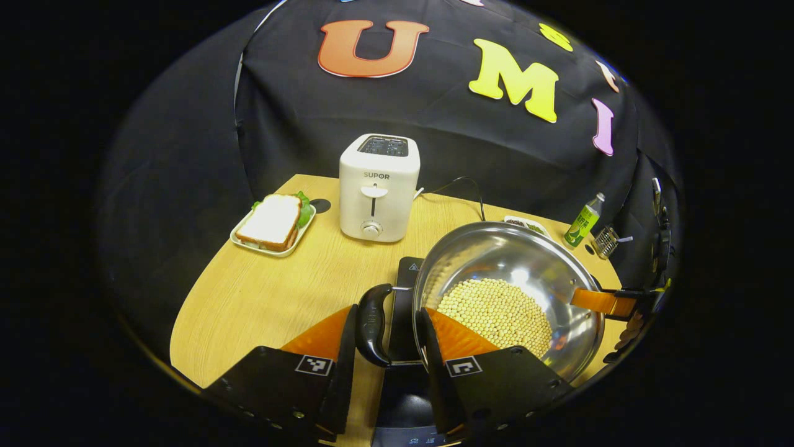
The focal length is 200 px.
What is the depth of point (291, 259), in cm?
27.3
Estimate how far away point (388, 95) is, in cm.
42.2
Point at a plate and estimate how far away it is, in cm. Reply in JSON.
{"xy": [301, 230], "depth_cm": 31.7}
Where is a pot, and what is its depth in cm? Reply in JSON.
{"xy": [494, 250], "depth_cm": 23.5}
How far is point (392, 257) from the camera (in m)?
0.32
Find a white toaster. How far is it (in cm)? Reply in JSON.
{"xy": [379, 160], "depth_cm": 25.1}
